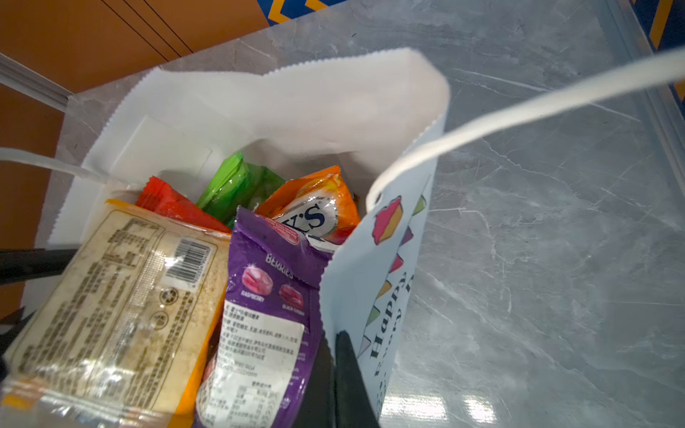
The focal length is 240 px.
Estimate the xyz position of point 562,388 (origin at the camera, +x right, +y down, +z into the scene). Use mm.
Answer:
(251, 186, 264)

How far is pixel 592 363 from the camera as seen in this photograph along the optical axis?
0.859 ft

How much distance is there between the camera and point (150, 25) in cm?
50.4

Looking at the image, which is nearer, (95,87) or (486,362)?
(486,362)

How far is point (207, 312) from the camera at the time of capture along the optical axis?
0.12m

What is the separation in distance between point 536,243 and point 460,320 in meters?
0.13

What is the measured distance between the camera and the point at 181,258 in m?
0.13

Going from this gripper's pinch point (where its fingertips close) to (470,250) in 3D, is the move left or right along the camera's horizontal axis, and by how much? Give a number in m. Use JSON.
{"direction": "right", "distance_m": 0.180}

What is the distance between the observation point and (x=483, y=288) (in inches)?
11.92

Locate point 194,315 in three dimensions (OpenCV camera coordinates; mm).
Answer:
(-70, 51, 121)

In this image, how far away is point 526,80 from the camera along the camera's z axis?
345 millimetres

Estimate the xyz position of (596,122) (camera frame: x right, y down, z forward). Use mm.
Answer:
(340, -102, 311)

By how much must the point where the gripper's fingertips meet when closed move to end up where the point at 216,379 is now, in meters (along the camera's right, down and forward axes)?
(-0.050, 0.019, 0.010)

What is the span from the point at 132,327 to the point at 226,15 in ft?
1.91

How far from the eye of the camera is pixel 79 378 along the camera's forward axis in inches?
4.22

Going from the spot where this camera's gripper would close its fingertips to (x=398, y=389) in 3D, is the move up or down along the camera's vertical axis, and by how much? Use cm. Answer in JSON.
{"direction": "down", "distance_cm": 16.4}

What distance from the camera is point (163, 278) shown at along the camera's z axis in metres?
0.13

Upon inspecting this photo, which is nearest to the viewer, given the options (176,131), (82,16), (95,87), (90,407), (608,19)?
(90,407)

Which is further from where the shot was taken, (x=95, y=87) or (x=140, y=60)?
(x=95, y=87)

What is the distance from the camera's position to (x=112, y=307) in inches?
4.67

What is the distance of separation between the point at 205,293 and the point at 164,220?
0.175 ft

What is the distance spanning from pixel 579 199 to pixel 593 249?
0.185 feet

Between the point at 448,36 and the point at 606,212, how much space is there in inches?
12.51

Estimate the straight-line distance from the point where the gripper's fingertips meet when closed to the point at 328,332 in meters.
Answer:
0.02

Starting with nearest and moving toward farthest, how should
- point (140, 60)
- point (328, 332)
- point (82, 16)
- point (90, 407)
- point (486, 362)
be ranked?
point (328, 332) → point (90, 407) → point (486, 362) → point (82, 16) → point (140, 60)

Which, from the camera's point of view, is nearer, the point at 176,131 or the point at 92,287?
the point at 92,287

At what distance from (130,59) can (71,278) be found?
2.221 feet
